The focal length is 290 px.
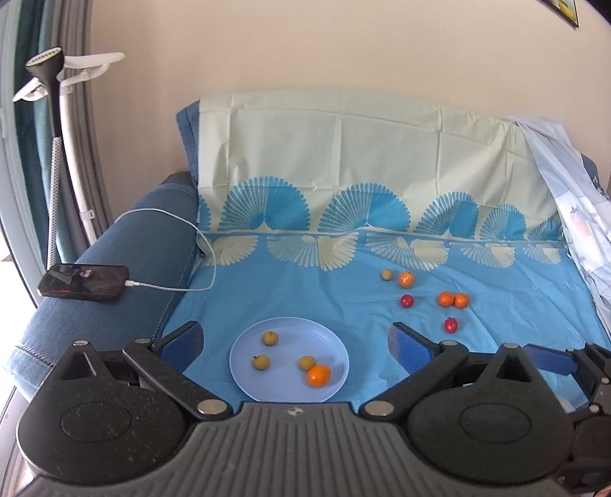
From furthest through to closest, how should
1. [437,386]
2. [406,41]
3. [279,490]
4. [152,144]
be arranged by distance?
[152,144] → [406,41] → [437,386] → [279,490]

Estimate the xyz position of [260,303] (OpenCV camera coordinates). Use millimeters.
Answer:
(-79, 98, 584)

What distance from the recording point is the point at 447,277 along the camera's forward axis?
669 mm

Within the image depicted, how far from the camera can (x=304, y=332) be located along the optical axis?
0.511m

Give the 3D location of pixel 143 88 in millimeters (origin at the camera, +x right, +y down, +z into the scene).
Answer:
(-531, -573, 744)

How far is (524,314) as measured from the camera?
21.09 inches

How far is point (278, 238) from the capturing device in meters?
0.798

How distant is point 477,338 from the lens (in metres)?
0.489

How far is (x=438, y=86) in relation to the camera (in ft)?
2.451

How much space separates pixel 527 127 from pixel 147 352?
1.240 metres

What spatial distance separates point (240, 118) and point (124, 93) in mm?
504

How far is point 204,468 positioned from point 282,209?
0.766 metres

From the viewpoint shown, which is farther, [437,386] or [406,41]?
[406,41]

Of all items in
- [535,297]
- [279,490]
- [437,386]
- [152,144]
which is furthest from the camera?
[152,144]

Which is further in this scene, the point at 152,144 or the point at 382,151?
the point at 152,144

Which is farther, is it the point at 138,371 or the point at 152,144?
the point at 152,144

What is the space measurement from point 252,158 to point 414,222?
0.488 metres

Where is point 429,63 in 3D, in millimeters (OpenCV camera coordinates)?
(434, -639, 710)

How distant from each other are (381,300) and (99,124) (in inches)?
43.86

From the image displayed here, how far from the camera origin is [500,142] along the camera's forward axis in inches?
29.08

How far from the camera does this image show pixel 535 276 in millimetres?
663

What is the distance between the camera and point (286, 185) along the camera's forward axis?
76.6 cm

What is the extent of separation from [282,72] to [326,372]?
81.9cm
